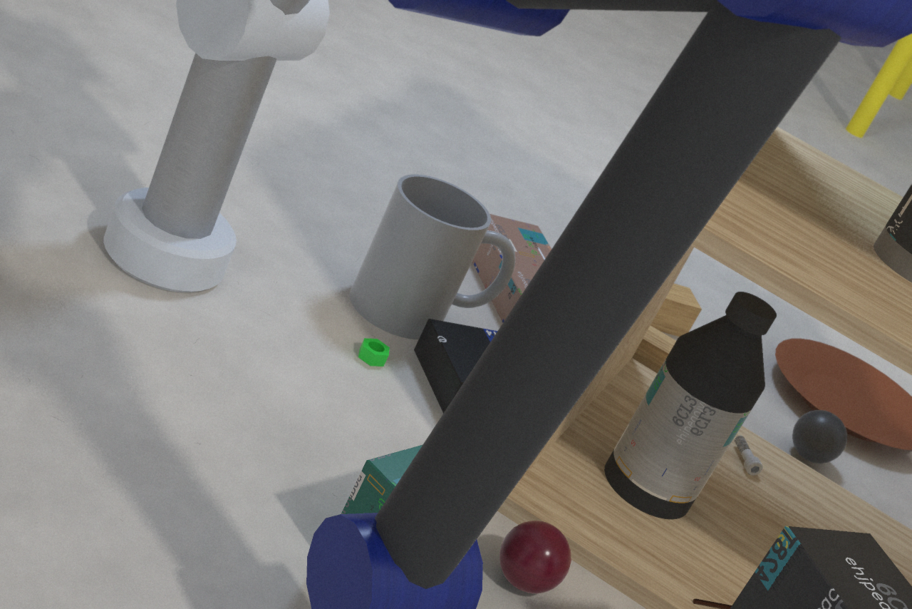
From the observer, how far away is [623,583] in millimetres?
880

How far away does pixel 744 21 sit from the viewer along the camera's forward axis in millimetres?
473

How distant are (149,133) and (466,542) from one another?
640 mm

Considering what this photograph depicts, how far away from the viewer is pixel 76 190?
1.028m

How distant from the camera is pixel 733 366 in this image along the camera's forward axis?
90.0cm

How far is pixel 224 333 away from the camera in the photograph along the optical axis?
94.7 centimetres

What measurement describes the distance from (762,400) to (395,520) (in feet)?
2.118

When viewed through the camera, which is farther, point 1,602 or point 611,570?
point 611,570

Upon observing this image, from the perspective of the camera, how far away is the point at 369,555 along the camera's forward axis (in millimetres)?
618

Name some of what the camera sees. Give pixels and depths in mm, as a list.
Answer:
- nut (373, 352): 984 mm
- mug (425, 257): 1006 mm

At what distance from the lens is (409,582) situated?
62.7 centimetres

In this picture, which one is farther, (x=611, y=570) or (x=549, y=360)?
(x=611, y=570)

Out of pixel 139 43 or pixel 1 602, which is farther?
pixel 139 43

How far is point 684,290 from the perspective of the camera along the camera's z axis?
124.4 cm

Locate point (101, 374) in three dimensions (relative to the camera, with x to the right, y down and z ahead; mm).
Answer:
(-215, 42, 855)

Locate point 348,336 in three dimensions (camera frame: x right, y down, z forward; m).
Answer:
(-0.077, 0.023, 1.009)

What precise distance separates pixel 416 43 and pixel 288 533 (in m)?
0.924

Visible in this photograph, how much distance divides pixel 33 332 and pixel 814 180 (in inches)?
20.51
